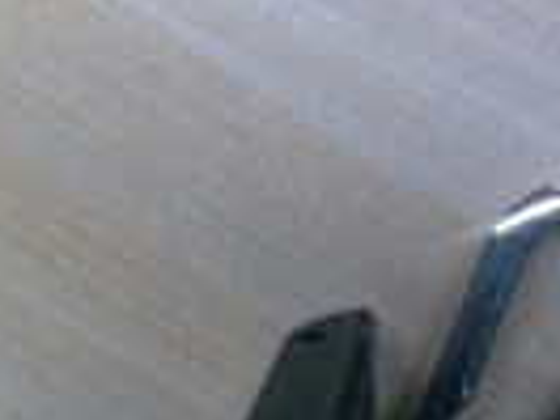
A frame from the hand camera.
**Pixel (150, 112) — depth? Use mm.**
About 116 mm

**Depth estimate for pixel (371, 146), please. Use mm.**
About 111 mm

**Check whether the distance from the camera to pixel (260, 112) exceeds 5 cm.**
Yes

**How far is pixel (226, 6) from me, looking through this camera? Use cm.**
About 11.5 cm

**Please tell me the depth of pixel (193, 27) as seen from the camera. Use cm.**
About 11.6 cm

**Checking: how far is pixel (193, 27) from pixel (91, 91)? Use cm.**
About 1.4 cm

